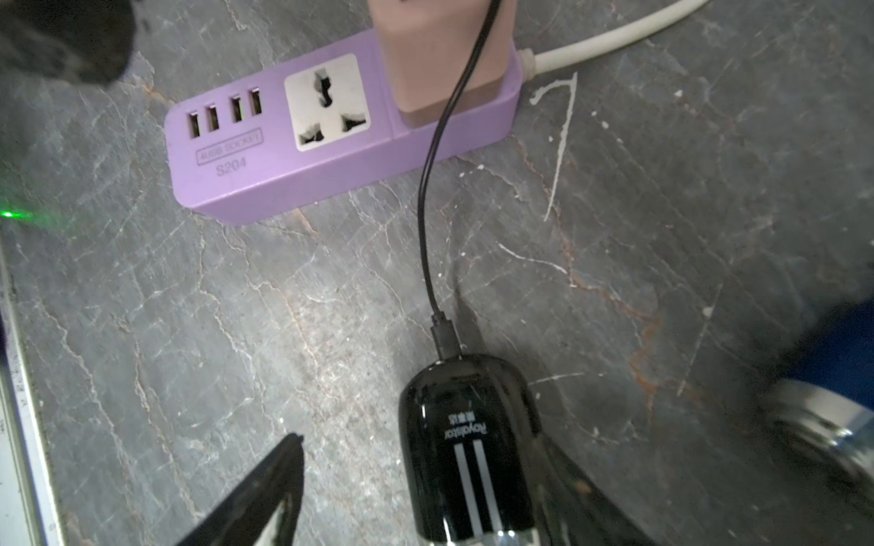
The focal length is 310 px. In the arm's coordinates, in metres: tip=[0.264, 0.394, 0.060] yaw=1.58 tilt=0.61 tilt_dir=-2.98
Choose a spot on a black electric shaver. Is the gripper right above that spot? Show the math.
Black electric shaver: pixel (465, 426)
Going straight down, the gripper lands at: (428, 427)
Gap right in the picture ≈ 0.013 m
Gap up in the picture ≈ 0.002 m
Picture right, in the arm's axes = (cos(yaw), sin(yaw)) = (cos(1.58), sin(1.58)) = (-0.009, 1.000)
Picture up, in the arm's axes = (-sin(yaw), cos(yaw)) = (-1.000, -0.009)
Move = gap right × picture right + gap up × picture up = 0.013 × (-0.009, 1.000) + 0.002 × (-1.000, -0.009) = (-0.002, 0.013) m
Goal = tip + move = (0.264, 0.394) + (-0.002, 0.013) = (0.262, 0.407) m
Distance to move = √((-0.002)² + 0.013²) = 0.013 m
Lined up (within 0.02 m)? 0.013 < 0.02, so yes
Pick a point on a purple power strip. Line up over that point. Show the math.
Purple power strip: pixel (265, 180)
Going straight down, the gripper lands at: (428, 427)
Gap right in the picture ≈ -0.071 m
Gap up in the picture ≈ 0.092 m
Picture right, in the arm's axes = (cos(yaw), sin(yaw)) = (cos(1.58), sin(1.58)) = (-0.009, 1.000)
Picture up, in the arm's axes = (-sin(yaw), cos(yaw)) = (-1.000, -0.009)
Move = gap right × picture right + gap up × picture up = -0.071 × (-0.009, 1.000) + 0.092 × (-1.000, -0.009) = (-0.091, -0.072) m
Goal = tip + move = (0.264, 0.394) + (-0.091, -0.072) = (0.173, 0.322) m
Distance to move = √((-0.091)² + (-0.072)²) = 0.116 m
Lined up already (within 0.02 m)? 0.116 ≥ 0.02, so no
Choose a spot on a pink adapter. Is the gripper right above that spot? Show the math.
Pink adapter: pixel (415, 58)
Going straight down, the gripper lands at: (428, 427)
Gap right in the picture ≈ -0.001 m
Gap up in the picture ≈ 0.110 m
Picture right, in the arm's axes = (cos(yaw), sin(yaw)) = (cos(1.58), sin(1.58)) = (-0.009, 1.000)
Picture up, in the arm's axes = (-sin(yaw), cos(yaw)) = (-1.000, -0.009)
Move = gap right × picture right + gap up × picture up = -0.001 × (-0.009, 1.000) + 0.110 × (-1.000, -0.009) = (-0.110, -0.002) m
Goal = tip + move = (0.264, 0.394) + (-0.110, -0.002) = (0.154, 0.392) m
Distance to move = √((-0.110)² + (-0.002)²) = 0.110 m
Lined up (within 0.02 m)? 0.110 ≥ 0.02, so no
